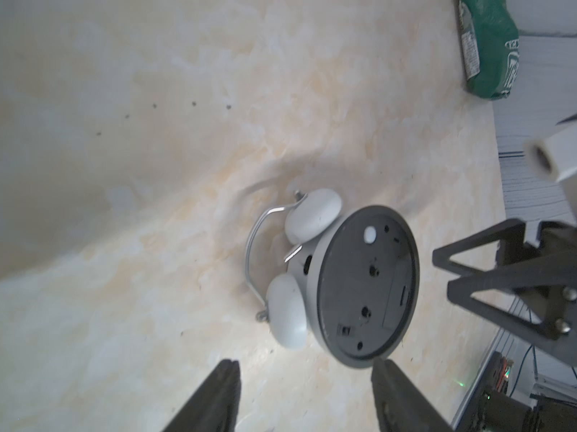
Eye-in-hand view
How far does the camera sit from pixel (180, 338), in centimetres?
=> approximately 15.4 cm
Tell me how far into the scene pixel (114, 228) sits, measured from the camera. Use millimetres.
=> approximately 137 mm
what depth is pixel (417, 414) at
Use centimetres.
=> approximately 6.0 cm
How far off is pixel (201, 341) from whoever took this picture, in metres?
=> approximately 0.161 m
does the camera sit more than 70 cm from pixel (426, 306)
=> no
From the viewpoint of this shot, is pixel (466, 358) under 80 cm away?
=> yes
